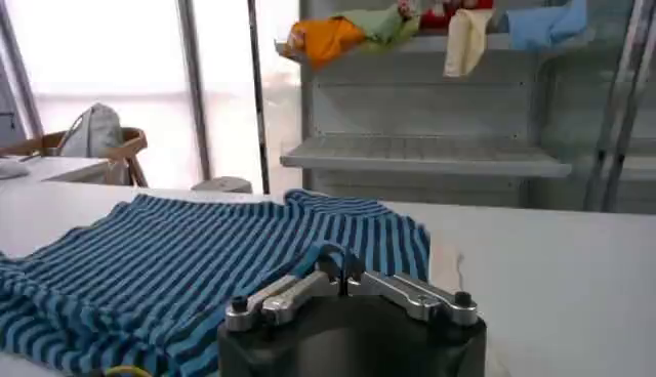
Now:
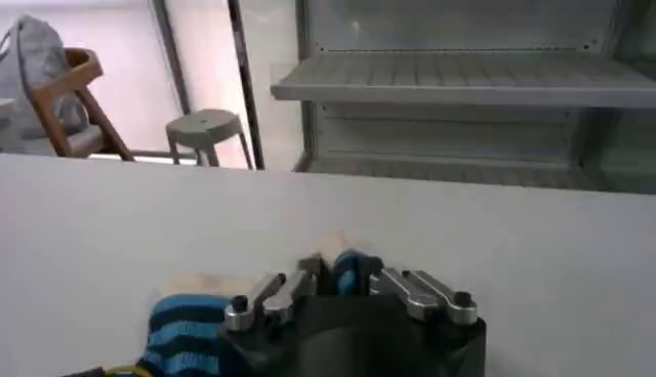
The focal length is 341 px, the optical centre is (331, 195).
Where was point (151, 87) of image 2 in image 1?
[179, 158]
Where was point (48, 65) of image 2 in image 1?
[108, 138]
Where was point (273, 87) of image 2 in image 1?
[281, 157]
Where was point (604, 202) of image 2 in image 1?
[451, 208]
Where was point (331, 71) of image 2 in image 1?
[325, 148]
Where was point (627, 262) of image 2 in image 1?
[445, 226]
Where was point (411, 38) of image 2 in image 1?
[387, 126]
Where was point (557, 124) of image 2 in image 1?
[503, 192]
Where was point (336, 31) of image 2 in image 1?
[331, 120]
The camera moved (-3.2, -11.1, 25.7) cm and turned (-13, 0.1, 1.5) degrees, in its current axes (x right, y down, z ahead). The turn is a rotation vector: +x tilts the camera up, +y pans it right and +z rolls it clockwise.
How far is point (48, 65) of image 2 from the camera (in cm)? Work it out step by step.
In image 1: (108, 138)
Lens distortion: small
Corrected for the turn = (108, 138) rotated by (13, -0.1, -1.5) degrees = (90, 60)
Shift in x = 90 - 48 = 42 px
Pixels from centre = 90 - 331 = -241 px
Depth = (focal length × move right - pixels from centre × move ahead) / shift = (341 × (-3.2) - (-241) × 25.7) / 42 = (-1091.2 - (-6193.7)) / 42 = 5102.5 / 42 = 121.5 cm
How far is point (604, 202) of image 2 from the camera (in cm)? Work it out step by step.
In image 1: (451, 208)
Lens distortion: small
Corrected for the turn = (451, 208) rotated by (13, -0.1, -1.5) degrees = (452, 127)
Shift in x = 452 - 604 = -152 px
Pixels from centre = 452 - 331 = 121 px
Depth = (focal length × move right - pixels from centre × move ahead) / shift = (341 × (-3.2) - 121 × 25.7) / (-152) = (-1091.2 - 3109.7) / (-152) = -4200.9 / (-152) = 27.6 cm
